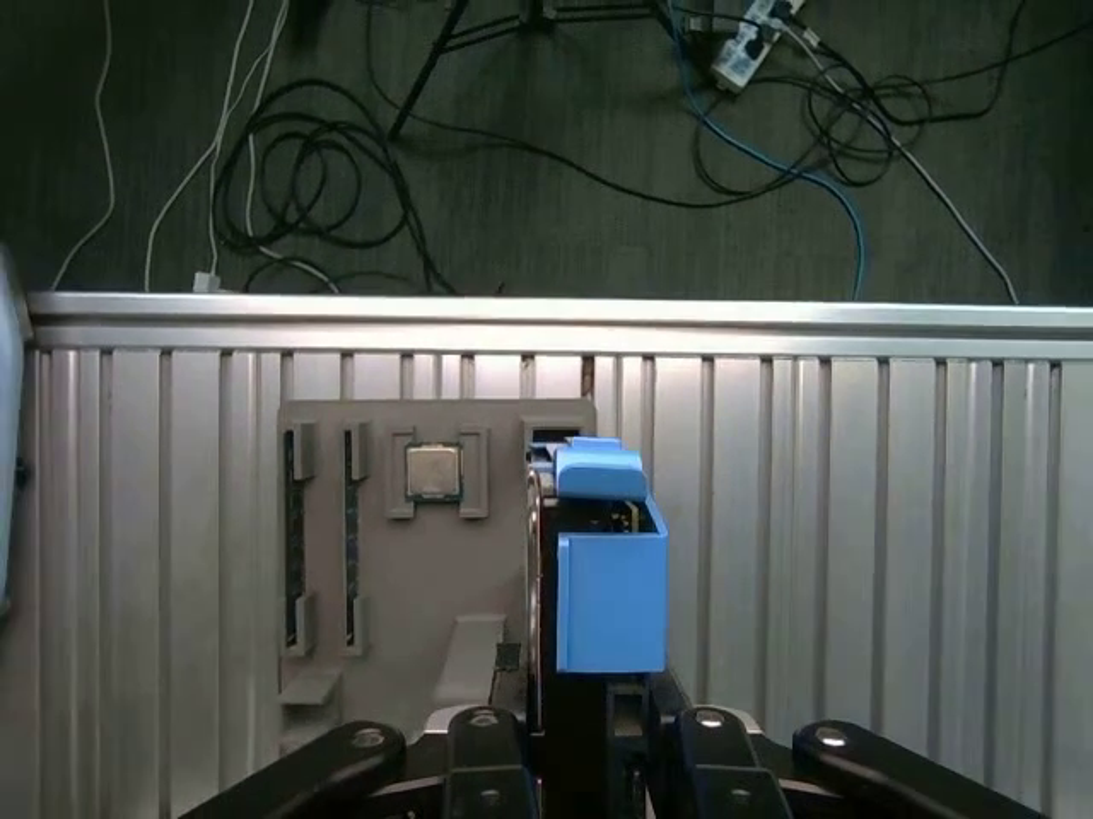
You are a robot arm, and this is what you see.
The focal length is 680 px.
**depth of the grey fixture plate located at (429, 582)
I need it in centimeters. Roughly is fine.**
44cm

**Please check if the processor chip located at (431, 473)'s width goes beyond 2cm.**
yes

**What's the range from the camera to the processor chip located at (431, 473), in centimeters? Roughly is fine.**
43cm

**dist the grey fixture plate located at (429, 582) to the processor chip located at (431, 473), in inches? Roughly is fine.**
3in

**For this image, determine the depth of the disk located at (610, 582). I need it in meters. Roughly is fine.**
0.11m

